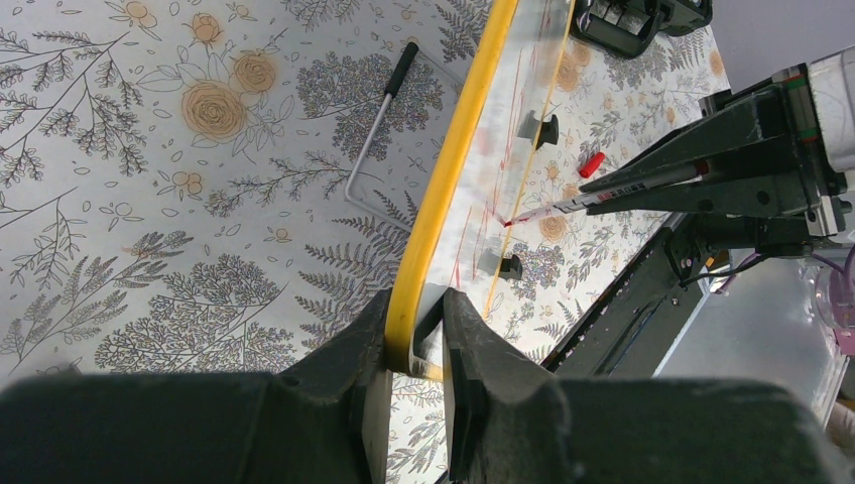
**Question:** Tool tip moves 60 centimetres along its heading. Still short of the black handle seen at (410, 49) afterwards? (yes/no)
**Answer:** no

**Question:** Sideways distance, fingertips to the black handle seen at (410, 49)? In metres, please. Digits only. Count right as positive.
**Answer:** -0.014

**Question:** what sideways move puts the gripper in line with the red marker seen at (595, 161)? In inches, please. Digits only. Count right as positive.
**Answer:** 7.4

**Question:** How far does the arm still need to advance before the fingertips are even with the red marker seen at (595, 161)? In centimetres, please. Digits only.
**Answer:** 30.5

